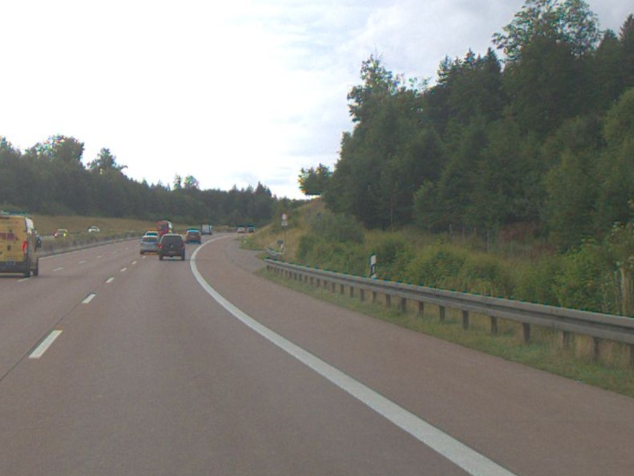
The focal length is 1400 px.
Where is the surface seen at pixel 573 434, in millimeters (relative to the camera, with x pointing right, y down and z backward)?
(2106, 1559, -11899)

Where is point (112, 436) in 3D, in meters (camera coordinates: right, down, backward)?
(-1.64, 1.52, -11.12)

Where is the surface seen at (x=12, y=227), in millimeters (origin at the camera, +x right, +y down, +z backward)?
(-12367, -408, -55858)

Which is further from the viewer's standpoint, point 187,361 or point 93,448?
point 187,361

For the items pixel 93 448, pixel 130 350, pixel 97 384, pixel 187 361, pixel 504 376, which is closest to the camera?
pixel 93 448

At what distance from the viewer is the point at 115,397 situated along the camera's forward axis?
1398cm

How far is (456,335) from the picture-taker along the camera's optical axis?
2433 centimetres

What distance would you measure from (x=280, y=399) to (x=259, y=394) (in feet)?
1.89

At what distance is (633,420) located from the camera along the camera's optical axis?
13.1 m

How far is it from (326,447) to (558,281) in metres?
17.1

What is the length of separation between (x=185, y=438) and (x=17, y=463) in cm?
182

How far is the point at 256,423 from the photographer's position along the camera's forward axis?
12181 millimetres

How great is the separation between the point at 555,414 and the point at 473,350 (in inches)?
316

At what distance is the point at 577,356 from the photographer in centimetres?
1908

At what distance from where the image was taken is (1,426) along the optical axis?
11.6 meters

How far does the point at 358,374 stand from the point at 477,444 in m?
5.93

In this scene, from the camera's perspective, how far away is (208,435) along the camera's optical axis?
11.3 m

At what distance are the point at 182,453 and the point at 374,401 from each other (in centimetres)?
416

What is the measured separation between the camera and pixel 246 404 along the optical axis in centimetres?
1370

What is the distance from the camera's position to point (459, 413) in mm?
13303

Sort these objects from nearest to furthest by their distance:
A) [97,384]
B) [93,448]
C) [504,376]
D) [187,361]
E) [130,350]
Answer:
[93,448] < [97,384] < [504,376] < [187,361] < [130,350]

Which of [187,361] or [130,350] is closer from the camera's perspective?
[187,361]
